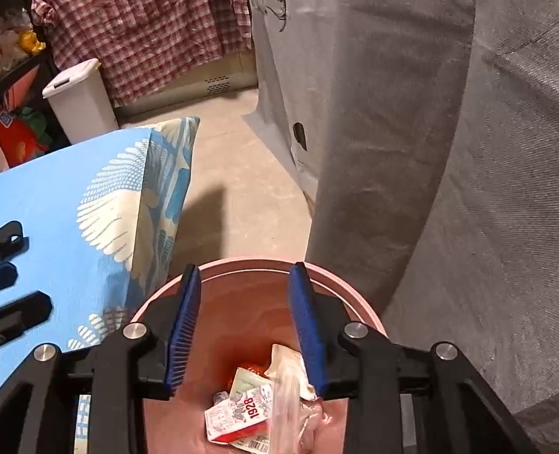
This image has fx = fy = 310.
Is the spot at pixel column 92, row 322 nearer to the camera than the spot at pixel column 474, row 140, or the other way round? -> spot at pixel column 474, row 140
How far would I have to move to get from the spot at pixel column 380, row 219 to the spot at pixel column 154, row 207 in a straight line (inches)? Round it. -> 11
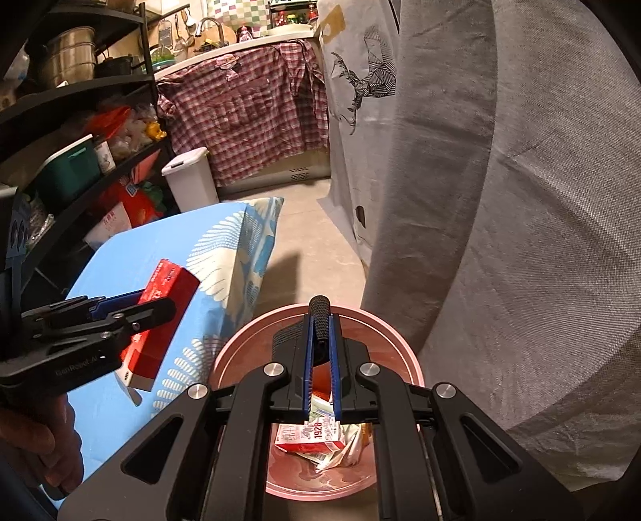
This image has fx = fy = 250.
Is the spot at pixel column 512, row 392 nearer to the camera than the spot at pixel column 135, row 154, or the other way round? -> spot at pixel column 512, row 392
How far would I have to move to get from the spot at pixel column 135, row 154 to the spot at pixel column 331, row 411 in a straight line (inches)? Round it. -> 43
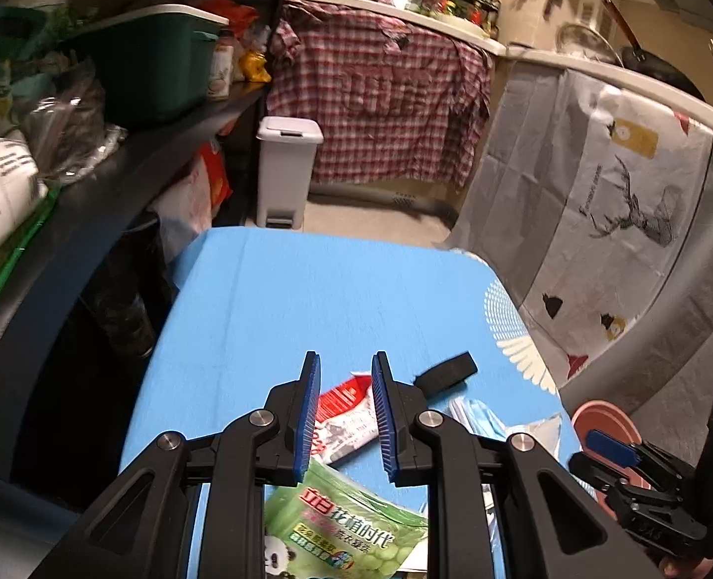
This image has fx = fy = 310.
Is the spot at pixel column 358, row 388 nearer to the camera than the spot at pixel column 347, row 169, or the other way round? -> spot at pixel column 358, row 388
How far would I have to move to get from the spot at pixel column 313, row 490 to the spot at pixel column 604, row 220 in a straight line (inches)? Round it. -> 27
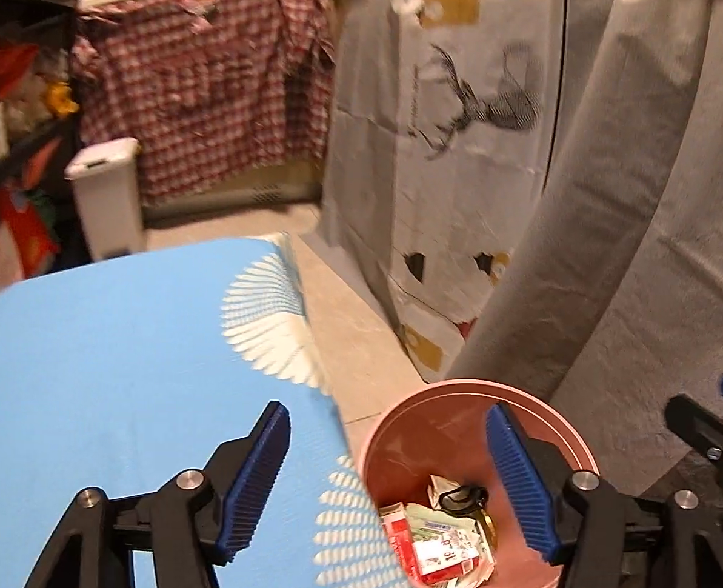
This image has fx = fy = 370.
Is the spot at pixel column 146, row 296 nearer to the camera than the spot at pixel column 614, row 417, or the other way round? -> spot at pixel column 614, row 417
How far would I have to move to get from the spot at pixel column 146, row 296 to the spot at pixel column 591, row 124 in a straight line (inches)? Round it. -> 21
